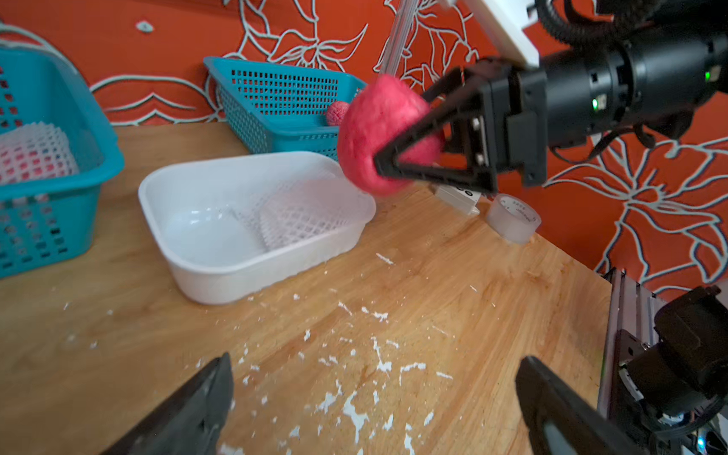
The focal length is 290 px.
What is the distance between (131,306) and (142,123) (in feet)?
1.21

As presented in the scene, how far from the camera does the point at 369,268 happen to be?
38.9 cm

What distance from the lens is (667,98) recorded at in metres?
0.15

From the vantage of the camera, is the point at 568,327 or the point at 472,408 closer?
the point at 472,408

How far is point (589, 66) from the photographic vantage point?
160mm

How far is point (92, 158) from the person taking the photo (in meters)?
0.27

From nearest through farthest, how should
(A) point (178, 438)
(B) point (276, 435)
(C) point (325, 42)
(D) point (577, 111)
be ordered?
(A) point (178, 438)
(D) point (577, 111)
(B) point (276, 435)
(C) point (325, 42)

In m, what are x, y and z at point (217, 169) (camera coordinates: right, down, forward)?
(-0.178, -0.068, 0.356)

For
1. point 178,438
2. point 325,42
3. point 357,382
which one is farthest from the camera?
point 325,42

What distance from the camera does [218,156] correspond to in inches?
18.46

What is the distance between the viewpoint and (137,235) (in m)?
0.33

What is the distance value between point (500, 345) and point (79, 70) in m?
0.67

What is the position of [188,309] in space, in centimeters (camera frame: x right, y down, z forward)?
(-16.6, 7.2, 28.5)

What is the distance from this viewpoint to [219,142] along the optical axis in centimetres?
49.9

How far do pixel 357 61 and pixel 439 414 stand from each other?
764 millimetres

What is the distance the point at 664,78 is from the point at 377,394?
30.4 cm

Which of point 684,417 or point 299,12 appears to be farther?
point 299,12

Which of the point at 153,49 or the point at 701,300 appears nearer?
the point at 701,300

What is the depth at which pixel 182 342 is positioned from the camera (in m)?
0.26

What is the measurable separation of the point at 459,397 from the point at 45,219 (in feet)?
1.29

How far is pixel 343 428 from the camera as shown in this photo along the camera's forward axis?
25.0 cm

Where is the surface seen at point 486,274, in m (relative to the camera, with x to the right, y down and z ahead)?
(0.197, 0.069, 0.452)
